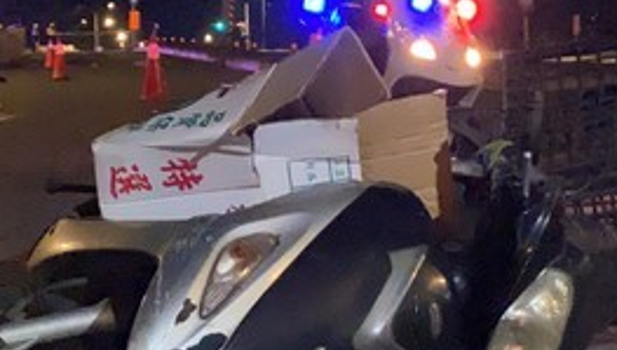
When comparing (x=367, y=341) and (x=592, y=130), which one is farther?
(x=592, y=130)

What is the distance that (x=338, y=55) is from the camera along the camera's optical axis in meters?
5.00

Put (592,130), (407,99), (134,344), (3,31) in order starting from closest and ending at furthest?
1. (134,344)
2. (407,99)
3. (592,130)
4. (3,31)

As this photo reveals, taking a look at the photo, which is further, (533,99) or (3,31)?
(3,31)

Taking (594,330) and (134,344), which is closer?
(134,344)

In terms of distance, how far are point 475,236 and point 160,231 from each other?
3.11 feet

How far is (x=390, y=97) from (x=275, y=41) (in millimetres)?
57394

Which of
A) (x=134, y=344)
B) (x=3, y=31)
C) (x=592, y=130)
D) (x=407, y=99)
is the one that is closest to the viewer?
(x=134, y=344)

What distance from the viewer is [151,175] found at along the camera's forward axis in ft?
16.7

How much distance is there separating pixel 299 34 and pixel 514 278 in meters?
3.02

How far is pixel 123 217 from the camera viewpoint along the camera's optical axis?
201 inches

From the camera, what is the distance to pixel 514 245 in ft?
15.9

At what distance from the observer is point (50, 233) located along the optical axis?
525cm

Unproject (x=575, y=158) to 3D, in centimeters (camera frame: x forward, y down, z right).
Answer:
(628, -6, 100)

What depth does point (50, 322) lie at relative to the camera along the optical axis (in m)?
4.61

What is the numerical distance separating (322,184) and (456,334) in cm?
58

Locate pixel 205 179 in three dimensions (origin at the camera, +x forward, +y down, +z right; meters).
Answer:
(4.99, 0.01, -0.31)

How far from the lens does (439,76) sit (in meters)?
5.40

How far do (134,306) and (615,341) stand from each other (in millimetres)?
2674

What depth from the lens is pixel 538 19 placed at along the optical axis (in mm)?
65872

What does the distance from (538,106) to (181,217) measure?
1609mm

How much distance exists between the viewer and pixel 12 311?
4.69 meters

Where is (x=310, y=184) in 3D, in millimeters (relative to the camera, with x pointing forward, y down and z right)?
(4926, 28, 7)
